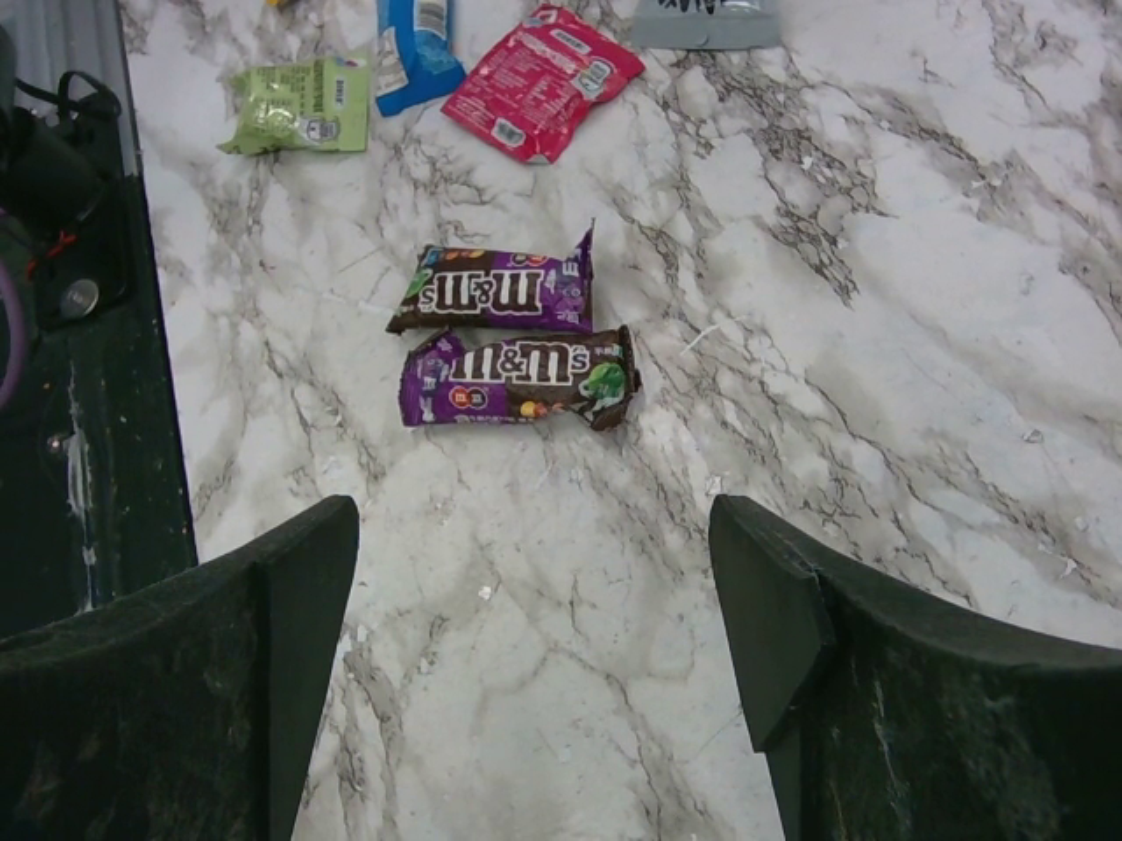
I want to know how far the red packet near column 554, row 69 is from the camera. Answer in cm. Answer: 43.2 cm
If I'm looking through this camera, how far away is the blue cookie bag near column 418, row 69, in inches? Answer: 17.4 in
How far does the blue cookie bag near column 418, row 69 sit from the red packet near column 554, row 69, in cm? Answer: 8.9 cm
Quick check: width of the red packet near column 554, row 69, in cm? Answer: 10.1 cm
